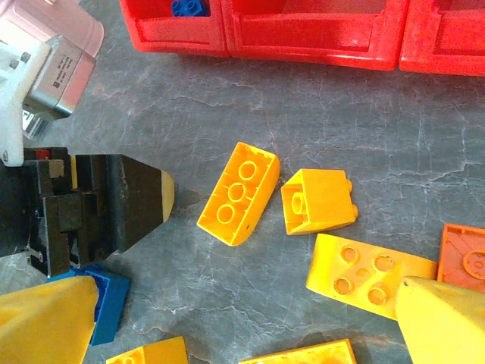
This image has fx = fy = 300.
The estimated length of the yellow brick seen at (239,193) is 64 mm.
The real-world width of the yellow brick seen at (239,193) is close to 37 mm.
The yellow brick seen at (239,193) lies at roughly 200 mm from the camera.
